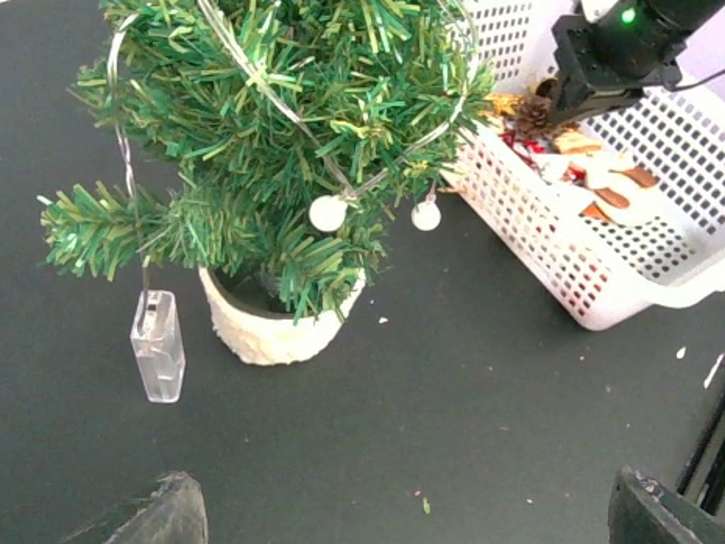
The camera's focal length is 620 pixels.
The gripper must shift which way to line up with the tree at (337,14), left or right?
left
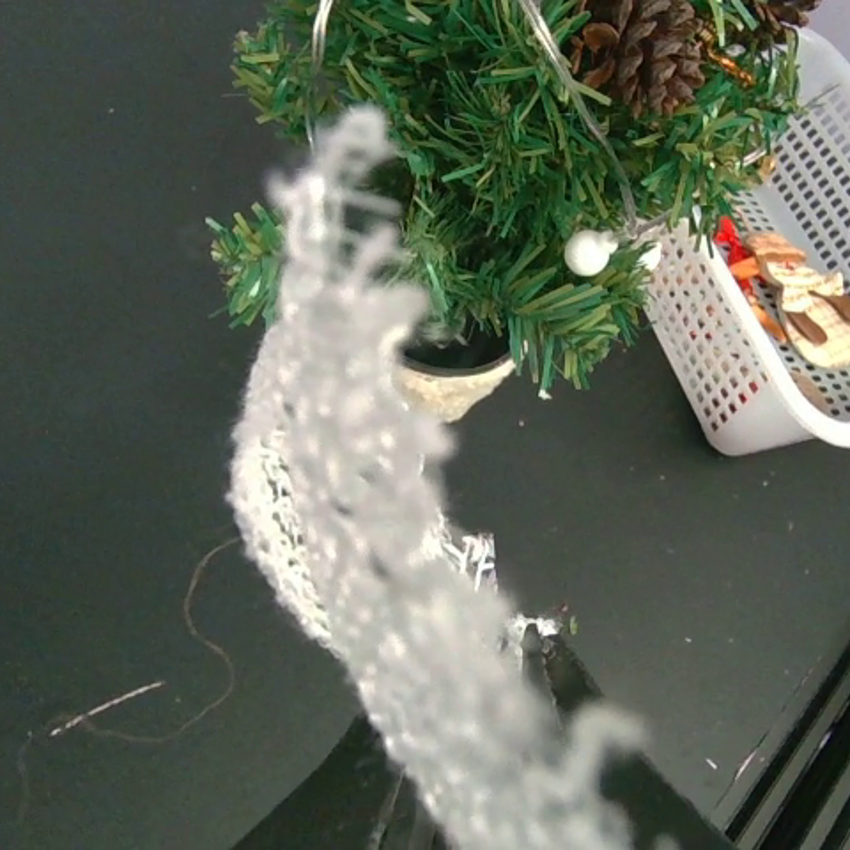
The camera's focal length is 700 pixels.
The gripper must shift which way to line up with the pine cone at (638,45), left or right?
right
